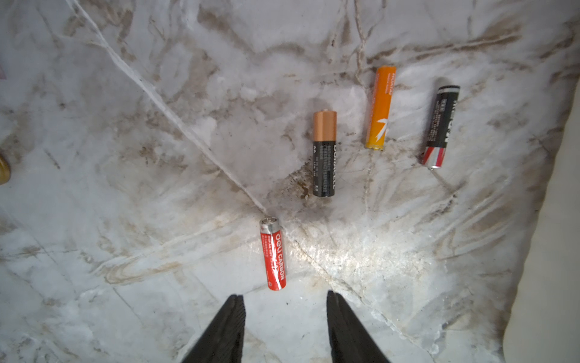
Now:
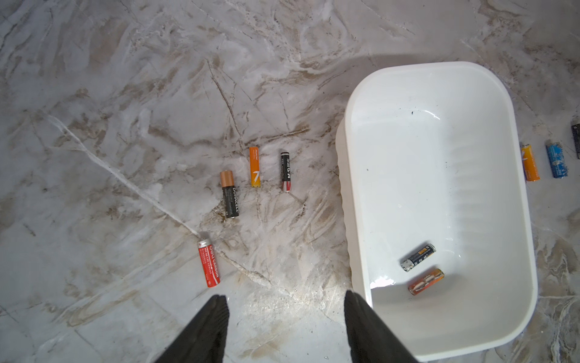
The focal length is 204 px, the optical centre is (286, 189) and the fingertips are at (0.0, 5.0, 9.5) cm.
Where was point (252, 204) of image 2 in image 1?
[358, 178]
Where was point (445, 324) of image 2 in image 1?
out of view
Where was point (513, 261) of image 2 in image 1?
out of view
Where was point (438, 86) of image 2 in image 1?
out of view
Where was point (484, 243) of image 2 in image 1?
out of view
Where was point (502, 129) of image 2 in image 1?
out of view
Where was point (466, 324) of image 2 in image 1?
out of view
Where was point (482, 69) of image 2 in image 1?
out of view
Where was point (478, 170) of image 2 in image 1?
out of view
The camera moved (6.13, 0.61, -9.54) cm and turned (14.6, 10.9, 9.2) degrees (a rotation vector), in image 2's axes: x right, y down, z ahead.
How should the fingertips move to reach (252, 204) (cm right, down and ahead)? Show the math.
In image 1: (358, 178)
Lens distortion: small
With the camera's turn undone = (358, 178) rotated by (-14.6, -10.9, -9.2) degrees = (319, 222)
Parallax in x = 319 - 252 = 67 px
Pixels from centre = 319 - 286 = 33 px
Depth = (focal length * move right - pixels from centre * move ahead) / parallax = (204 * 6.13 - 33 * (-9.54)) / 67 = (1250.52 - (-314.82)) / 67 = 1565.34 / 67 = 23.4 cm
Right of the camera = (x - centre x) * depth / focal length = (252 - 286) * 23.4 / 204 = -3.9 cm
Down from the camera = (y - centre y) * depth / focal length = (204 - 189) * 23.4 / 204 = 1.7 cm
Offset = (right, down, depth) - fingertips = (-3.9, 1.7, 23.4) - (0.0, 5.0, 9.5) = (-3.9, -3.3, 13.9) cm
Is that point where the fingertips would close? no
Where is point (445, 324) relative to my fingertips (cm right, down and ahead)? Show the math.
In image 1: out of view, so can't triangulate
Depth by eye: about 20.7 cm
Right of the camera: about 16.2 cm
Down from the camera: about 12.9 cm
Offset = (right, down, depth) - fingertips = (16.2, 12.9, 20.7) - (0.0, 5.0, 9.5) = (16.2, 7.9, 11.2) cm
Is that point where the fingertips would close? no
